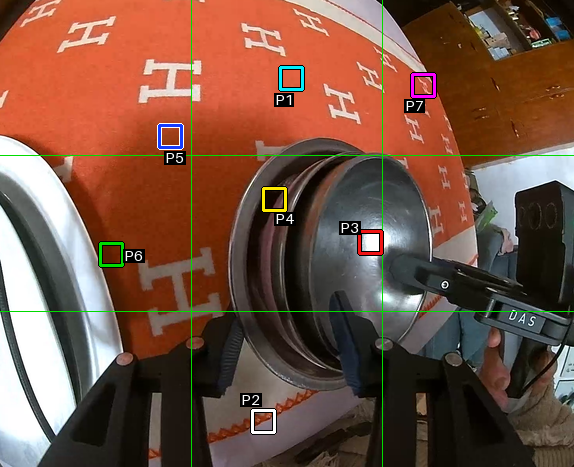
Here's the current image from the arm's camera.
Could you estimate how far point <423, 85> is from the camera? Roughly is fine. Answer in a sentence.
From the lens, point <423, 85> is about 42 centimetres away.
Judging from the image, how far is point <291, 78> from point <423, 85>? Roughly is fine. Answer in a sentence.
A string stretched from point <291, 78> to point <423, 85> would measure 43 centimetres.
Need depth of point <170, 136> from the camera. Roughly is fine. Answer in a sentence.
The camera sees point <170, 136> at a depth of 14 centimetres.
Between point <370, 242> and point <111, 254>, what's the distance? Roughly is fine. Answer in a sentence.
The direct distance between point <370, 242> and point <111, 254> works out to 16 centimetres.
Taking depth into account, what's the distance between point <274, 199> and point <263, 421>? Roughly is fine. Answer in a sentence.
Point <274, 199> and point <263, 421> are 16 centimetres apart.
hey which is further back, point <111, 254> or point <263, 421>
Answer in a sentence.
When point <111, 254> and point <263, 421> are compared by camera distance, the farther is point <263, 421>.
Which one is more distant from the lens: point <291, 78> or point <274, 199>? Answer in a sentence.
Of the two, point <291, 78> and point <274, 199>, the farther is point <291, 78>.
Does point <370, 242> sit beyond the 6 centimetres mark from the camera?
yep
